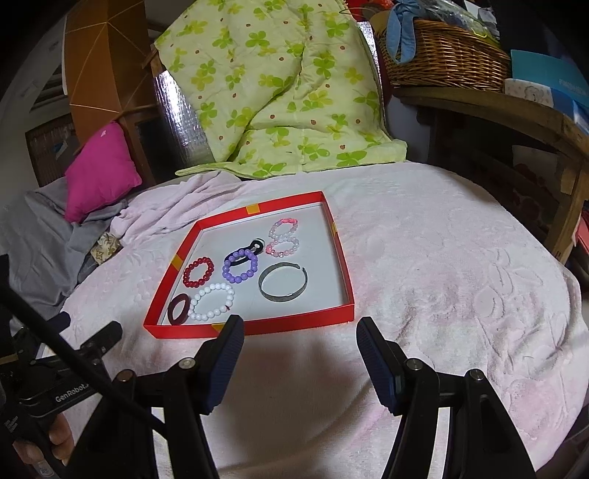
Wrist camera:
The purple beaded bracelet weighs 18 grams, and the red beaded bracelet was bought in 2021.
please estimate depth for the blanket at <442, 277> Approx. 25.1 cm
checking depth order, point <175, 249> or the shallow red tray at <295, 323> nearer the camera? The shallow red tray at <295, 323>
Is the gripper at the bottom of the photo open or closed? It is open
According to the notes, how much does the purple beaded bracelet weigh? The purple beaded bracelet weighs 18 grams.
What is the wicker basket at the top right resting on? A wooden shelf or table
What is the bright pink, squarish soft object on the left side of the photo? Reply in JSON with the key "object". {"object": "pillow"}
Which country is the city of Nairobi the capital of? Nairobi is the capital of Kenya.
